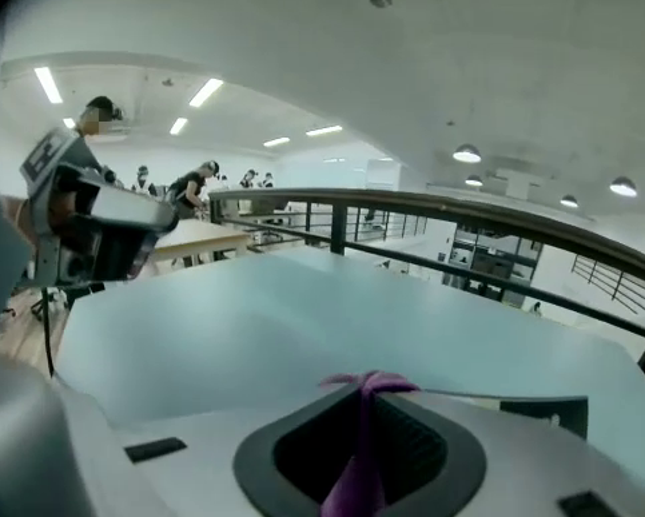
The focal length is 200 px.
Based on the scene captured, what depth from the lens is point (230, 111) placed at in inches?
165.81

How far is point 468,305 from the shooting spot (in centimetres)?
41.4

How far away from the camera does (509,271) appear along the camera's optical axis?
4.89 m

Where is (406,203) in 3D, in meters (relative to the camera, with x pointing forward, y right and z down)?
(0.651, 0.286, -0.197)

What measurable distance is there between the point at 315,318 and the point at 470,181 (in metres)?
6.18

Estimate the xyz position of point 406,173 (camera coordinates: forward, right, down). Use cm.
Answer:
(496.2, 218.6, -237.6)

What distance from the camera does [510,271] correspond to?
4.87 meters

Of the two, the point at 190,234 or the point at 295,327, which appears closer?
the point at 295,327

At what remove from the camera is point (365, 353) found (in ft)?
0.90

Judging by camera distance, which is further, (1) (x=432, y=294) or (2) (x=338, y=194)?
(2) (x=338, y=194)

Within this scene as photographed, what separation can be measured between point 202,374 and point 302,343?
0.15 meters

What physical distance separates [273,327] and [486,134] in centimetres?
520.0

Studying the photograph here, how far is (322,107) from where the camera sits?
2442 mm

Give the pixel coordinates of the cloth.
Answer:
(349, 506)

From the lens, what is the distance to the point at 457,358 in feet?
0.81

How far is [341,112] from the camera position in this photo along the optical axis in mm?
2642

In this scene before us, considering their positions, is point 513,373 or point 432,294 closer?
point 513,373

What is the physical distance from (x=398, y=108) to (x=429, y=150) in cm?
194.7
